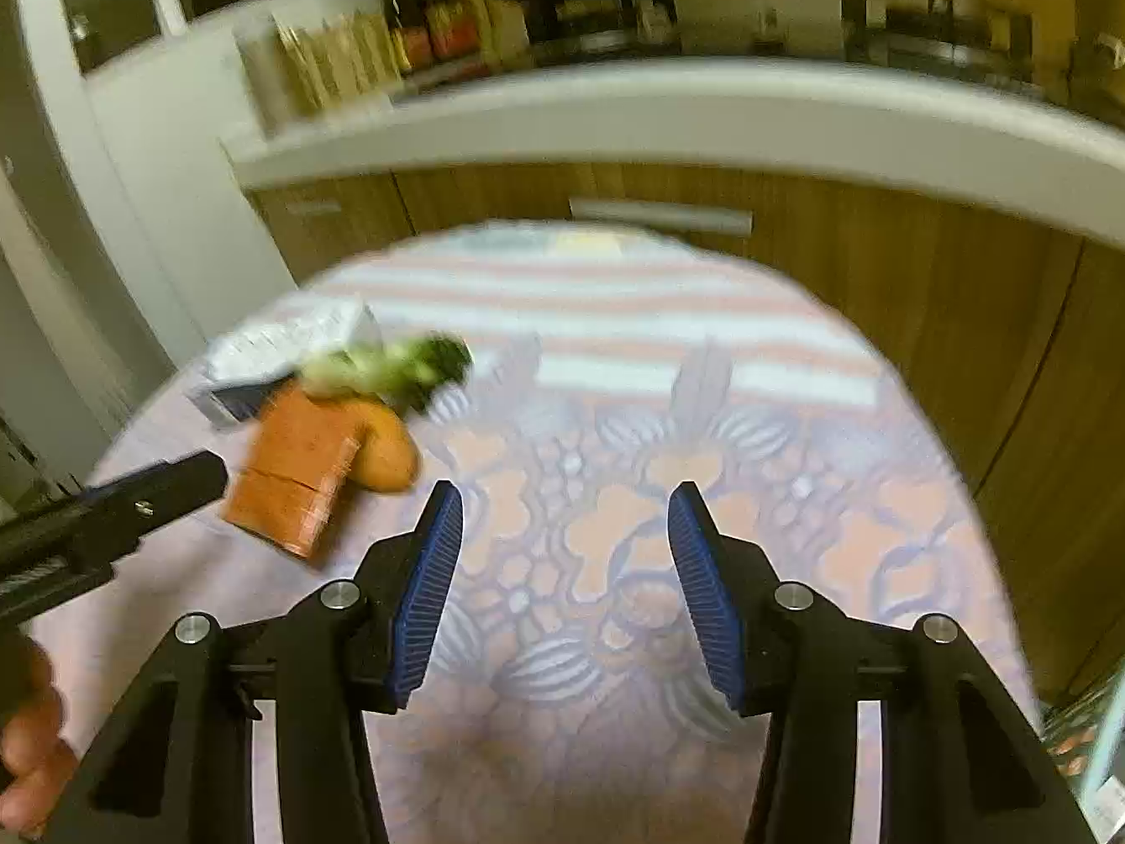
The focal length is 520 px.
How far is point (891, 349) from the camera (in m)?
0.32
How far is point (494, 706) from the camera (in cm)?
15.0
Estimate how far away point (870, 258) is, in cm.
29.0
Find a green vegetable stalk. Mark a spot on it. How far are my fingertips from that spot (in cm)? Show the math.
Where the fingertips would meet: at (573, 516), depth ≈ 12.9 cm
Green vegetable stalk: at (403, 374), depth ≈ 24.3 cm
Ahead = object depth − fingertip depth = 24.3 − 12.9 = 11.4 cm
Right of the fingertips ≈ -8.2 cm
Down from the fingertips ≈ -3.6 cm
Straight-line distance = √(ahead² + right² + down²) = √(11.4² + (-8.2)² + (-3.6)²) = 14.5 cm
